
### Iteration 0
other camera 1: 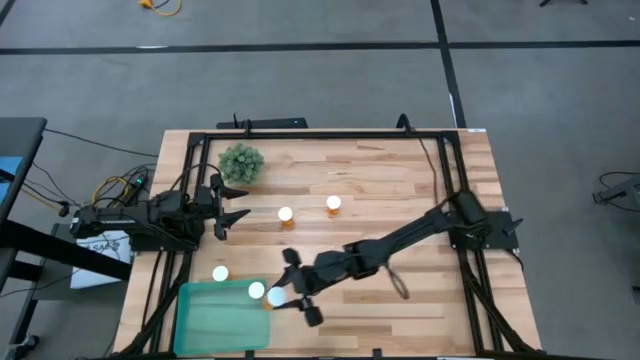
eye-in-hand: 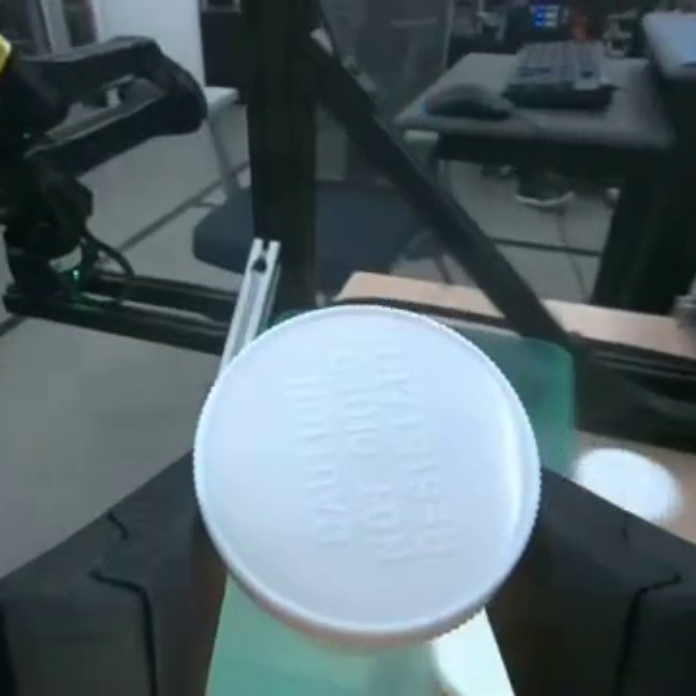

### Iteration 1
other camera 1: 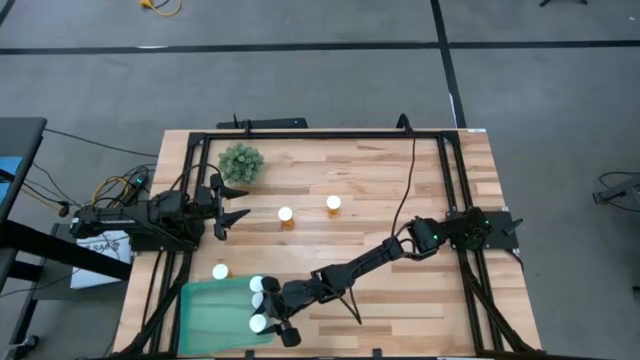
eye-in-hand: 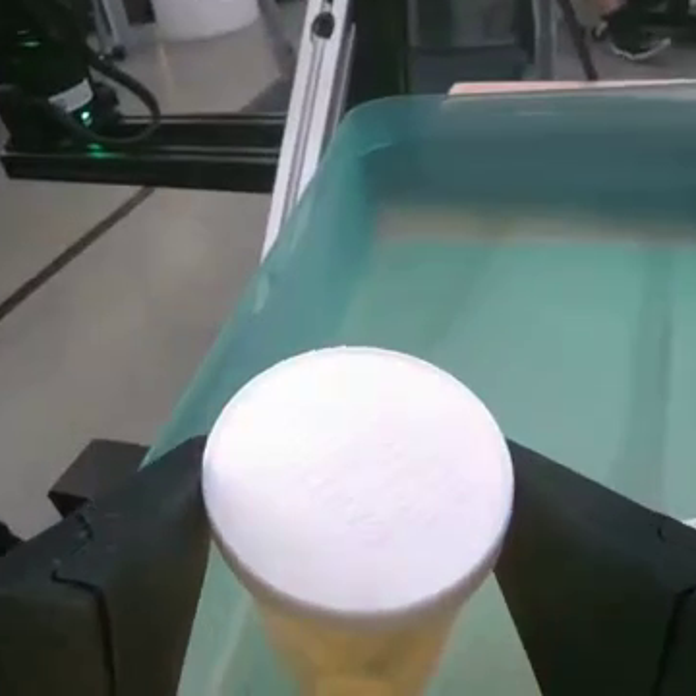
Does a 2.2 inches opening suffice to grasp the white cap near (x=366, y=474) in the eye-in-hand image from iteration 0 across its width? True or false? True
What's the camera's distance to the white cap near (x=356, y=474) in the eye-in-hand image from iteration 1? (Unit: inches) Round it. 3
